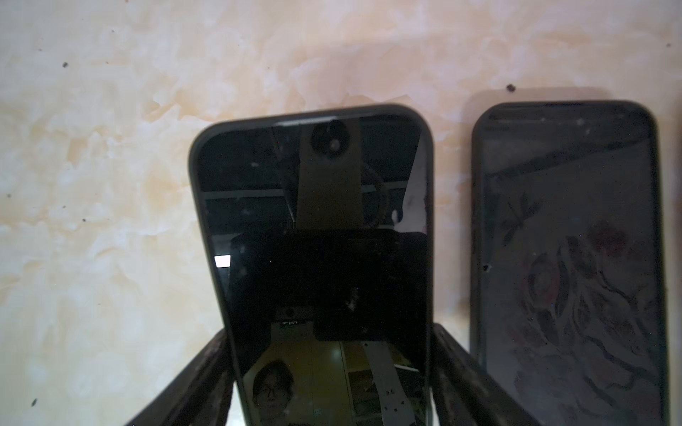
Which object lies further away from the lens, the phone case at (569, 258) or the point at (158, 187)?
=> point at (158, 187)
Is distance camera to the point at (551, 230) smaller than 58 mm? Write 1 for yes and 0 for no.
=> 0
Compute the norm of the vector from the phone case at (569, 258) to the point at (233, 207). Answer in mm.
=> 147
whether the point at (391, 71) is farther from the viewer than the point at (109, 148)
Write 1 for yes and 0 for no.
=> 0
